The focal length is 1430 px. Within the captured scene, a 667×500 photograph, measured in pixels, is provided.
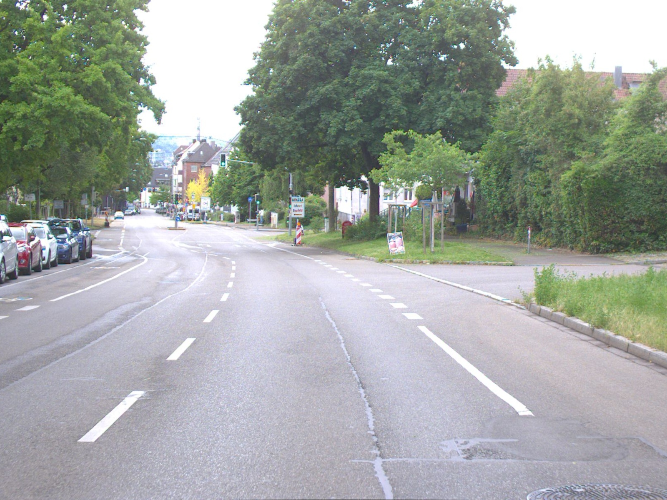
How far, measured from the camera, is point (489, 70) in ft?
243

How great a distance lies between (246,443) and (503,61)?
6196 cm

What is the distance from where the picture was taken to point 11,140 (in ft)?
187

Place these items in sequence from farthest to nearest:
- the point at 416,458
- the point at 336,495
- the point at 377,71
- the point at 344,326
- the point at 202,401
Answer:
the point at 377,71, the point at 344,326, the point at 202,401, the point at 416,458, the point at 336,495

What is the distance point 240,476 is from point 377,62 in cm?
6335

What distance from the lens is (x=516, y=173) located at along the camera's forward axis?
206ft

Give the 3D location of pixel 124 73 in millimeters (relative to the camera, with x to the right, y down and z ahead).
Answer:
(-8481, -7143, 58029)

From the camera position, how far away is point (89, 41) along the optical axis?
192 feet

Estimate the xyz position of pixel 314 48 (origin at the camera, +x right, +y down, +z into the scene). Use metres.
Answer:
(-0.94, -9.88, 70.37)

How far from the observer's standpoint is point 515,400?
495 inches

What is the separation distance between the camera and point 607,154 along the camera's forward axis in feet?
167

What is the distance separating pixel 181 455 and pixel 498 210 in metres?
58.9

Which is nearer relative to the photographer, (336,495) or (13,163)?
(336,495)

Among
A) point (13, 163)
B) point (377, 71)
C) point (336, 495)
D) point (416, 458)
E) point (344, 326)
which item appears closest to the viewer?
point (336, 495)

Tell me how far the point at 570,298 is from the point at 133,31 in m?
38.0

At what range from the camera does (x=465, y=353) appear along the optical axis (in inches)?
665

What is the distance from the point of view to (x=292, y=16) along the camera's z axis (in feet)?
244

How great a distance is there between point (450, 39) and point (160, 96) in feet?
49.8

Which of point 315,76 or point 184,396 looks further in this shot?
point 315,76

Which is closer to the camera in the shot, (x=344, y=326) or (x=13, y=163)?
(x=344, y=326)

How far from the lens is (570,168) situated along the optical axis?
52689mm

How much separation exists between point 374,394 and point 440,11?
5764cm

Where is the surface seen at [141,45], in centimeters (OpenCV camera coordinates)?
(-788, -836, 5874)
